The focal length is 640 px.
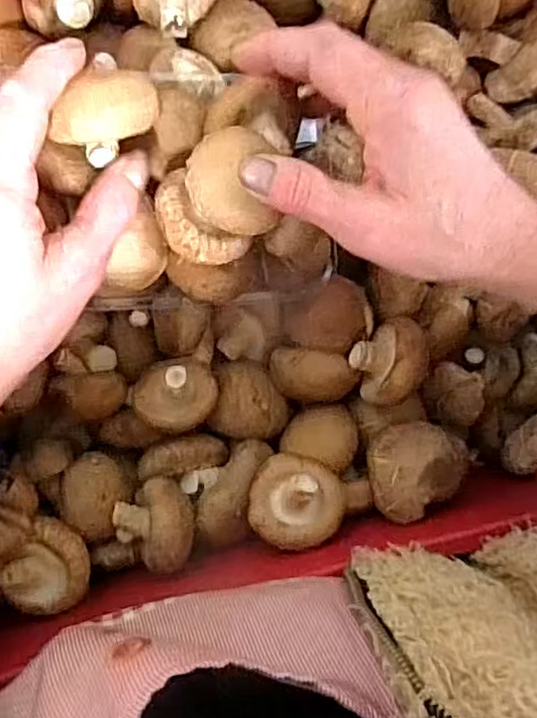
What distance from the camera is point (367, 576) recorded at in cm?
25.1

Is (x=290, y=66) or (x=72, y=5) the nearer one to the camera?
(x=290, y=66)

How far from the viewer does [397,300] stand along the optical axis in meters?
0.354

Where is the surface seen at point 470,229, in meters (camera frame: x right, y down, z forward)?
(0.081, -0.052, 0.267)

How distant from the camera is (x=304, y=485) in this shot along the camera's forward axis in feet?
1.044

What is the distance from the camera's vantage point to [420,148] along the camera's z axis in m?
0.257

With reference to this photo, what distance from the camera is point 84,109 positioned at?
269 mm

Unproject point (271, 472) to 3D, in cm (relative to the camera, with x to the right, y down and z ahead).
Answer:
(0.2, 6.0, 33.2)

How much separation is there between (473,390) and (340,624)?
0.166 metres

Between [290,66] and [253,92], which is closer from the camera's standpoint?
[290,66]

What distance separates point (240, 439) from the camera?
36.2 centimetres

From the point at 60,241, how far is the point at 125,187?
3.9 cm

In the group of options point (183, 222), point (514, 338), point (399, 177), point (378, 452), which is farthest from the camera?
point (514, 338)

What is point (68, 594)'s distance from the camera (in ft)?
1.051

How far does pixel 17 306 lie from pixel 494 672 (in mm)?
220

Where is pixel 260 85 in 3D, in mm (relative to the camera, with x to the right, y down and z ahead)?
(-4, -128, 311)

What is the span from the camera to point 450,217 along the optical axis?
0.865ft

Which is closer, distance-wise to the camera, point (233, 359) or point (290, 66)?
point (290, 66)

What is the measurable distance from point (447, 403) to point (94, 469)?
19.9 cm

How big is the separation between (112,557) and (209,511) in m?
0.064

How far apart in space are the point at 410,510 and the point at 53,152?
245 millimetres

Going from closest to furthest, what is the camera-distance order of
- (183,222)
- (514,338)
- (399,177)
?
(399,177) → (183,222) → (514,338)

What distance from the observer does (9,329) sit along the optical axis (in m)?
0.263
